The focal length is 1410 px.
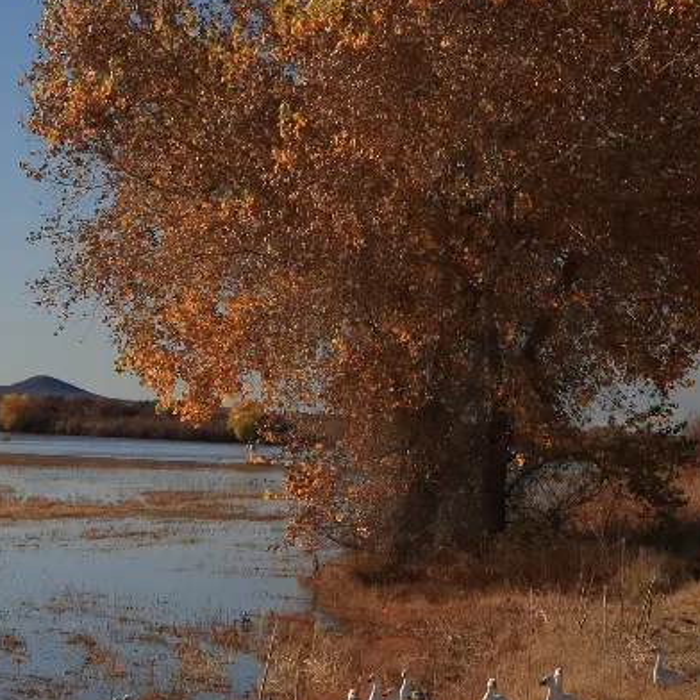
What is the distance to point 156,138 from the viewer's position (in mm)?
26899

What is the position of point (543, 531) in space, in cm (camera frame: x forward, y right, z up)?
(2777, 374, -353)

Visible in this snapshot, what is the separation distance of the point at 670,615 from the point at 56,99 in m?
15.1

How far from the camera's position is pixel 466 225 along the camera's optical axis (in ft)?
81.6

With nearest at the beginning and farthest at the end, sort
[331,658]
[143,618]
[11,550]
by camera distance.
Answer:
1. [331,658]
2. [143,618]
3. [11,550]

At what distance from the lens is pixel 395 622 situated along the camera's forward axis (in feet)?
79.7

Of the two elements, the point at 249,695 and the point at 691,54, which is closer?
the point at 249,695

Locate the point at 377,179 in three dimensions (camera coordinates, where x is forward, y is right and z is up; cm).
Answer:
(2413, 46, 290)

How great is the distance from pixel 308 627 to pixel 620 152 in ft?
30.8

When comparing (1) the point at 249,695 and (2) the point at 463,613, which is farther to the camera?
(2) the point at 463,613

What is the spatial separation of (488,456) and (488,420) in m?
0.78

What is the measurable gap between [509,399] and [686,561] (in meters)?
4.52

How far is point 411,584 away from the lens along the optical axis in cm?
2765

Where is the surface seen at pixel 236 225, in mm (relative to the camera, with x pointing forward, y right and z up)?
(25285, -2044, 2233)

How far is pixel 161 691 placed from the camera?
18720 millimetres

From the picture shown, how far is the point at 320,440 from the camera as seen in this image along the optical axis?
2747cm

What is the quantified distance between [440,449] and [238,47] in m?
8.68

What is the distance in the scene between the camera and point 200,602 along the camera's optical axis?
27.1 metres

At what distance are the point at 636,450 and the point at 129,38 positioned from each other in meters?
12.5

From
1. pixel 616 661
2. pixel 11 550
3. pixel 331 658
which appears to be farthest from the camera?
pixel 11 550

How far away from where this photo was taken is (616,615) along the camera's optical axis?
21.0 metres

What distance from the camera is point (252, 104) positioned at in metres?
25.5

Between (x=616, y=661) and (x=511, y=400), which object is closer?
(x=616, y=661)
